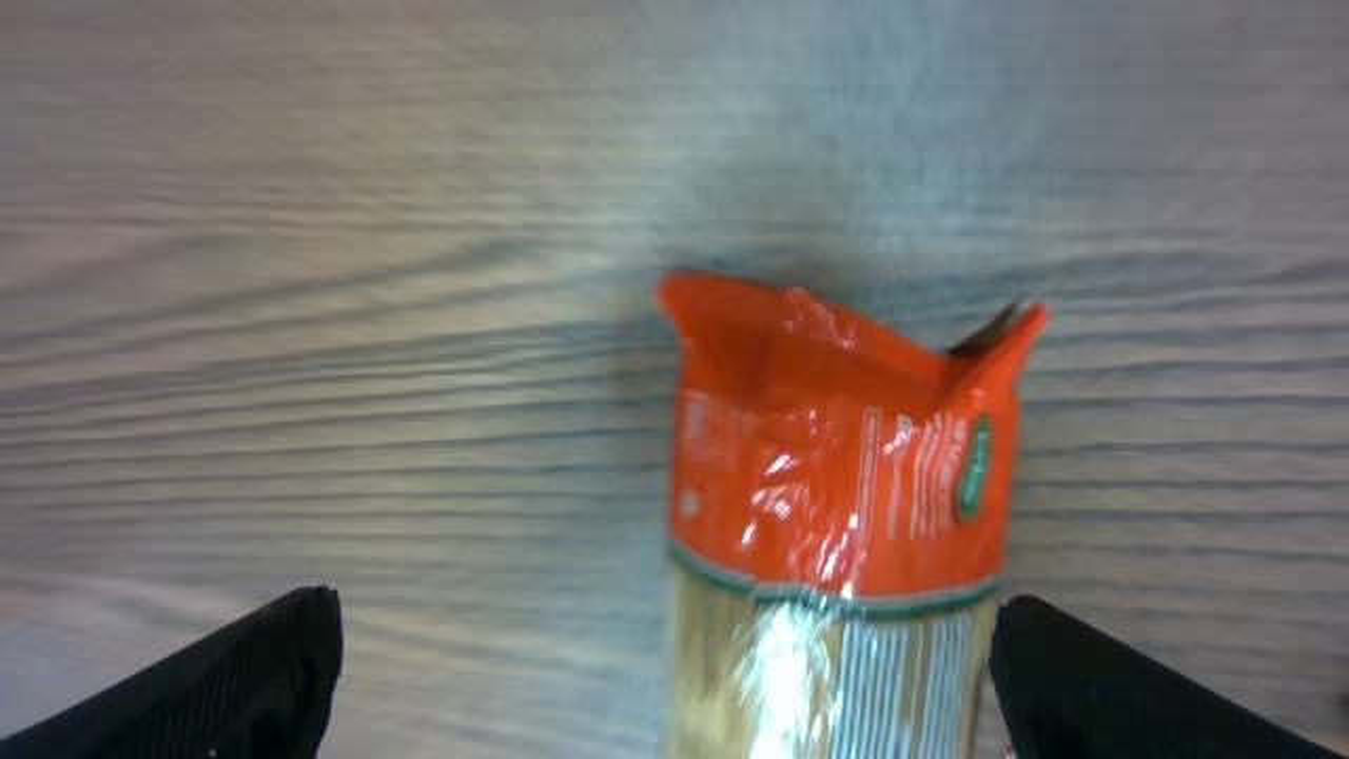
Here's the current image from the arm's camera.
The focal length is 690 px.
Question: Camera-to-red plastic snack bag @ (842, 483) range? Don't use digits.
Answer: Fourteen centimetres.

